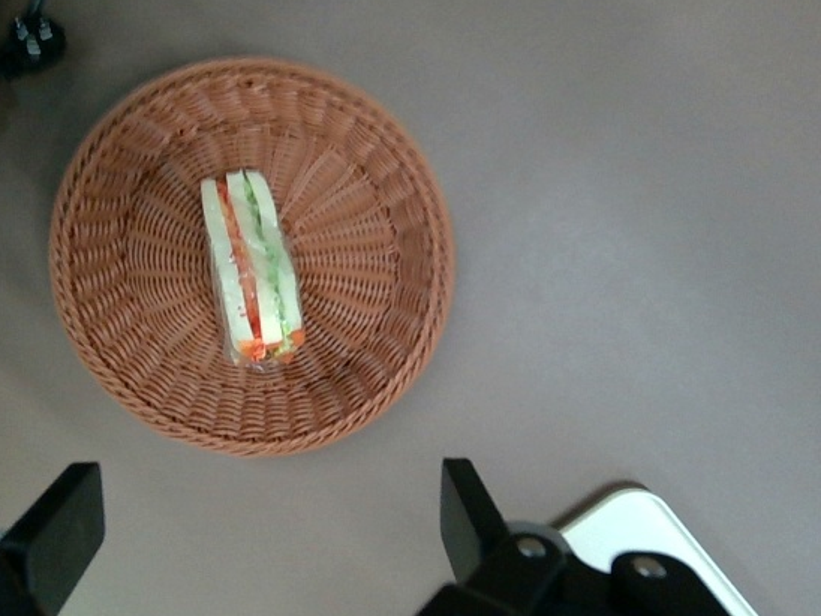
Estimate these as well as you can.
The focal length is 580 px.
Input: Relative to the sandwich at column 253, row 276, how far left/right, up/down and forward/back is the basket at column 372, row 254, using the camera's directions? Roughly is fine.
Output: right by 85mm, up by 18mm and forward by 57mm
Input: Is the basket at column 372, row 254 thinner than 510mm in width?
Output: yes
